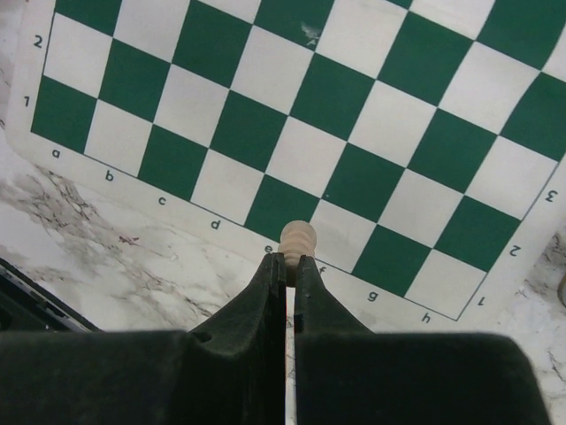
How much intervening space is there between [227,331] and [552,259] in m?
0.222

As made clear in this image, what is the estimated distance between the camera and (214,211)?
0.246 metres

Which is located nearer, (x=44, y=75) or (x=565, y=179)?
(x=565, y=179)

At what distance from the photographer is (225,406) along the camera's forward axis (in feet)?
0.168

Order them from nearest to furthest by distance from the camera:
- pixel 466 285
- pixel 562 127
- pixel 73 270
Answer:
1. pixel 562 127
2. pixel 466 285
3. pixel 73 270

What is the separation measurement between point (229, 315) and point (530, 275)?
21.1cm

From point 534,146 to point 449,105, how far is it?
0.171ft

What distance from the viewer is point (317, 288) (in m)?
0.105

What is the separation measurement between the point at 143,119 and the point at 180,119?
0.93 inches

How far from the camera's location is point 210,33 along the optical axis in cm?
21.6

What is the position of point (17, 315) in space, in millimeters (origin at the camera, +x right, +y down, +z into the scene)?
(-194, 75, 291)

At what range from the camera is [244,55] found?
0.216m

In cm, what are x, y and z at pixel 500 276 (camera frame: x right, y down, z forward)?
(13.3, 3.9, 22.4)

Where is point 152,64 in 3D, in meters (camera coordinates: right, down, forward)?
(-0.075, -0.086, 0.227)

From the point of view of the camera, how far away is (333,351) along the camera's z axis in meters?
0.033

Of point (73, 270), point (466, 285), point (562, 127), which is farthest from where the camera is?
point (73, 270)

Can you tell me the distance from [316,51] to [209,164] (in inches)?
3.56

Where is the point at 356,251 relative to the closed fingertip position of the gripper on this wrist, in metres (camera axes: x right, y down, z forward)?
(0.042, 0.005, 0.087)

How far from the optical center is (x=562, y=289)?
0.218 metres

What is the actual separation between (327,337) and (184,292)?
248 mm

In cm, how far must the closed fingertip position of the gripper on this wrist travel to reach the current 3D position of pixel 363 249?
9.7

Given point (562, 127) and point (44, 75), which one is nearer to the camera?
point (562, 127)

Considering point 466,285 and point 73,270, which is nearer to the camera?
point 466,285

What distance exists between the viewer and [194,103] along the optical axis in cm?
22.9

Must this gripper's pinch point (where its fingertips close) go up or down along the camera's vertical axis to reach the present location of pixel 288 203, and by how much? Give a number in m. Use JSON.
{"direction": "up", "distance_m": 0.025}

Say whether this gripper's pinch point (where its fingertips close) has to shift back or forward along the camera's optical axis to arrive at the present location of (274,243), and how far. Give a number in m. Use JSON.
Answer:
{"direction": "forward", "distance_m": 0.096}

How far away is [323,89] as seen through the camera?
213 mm
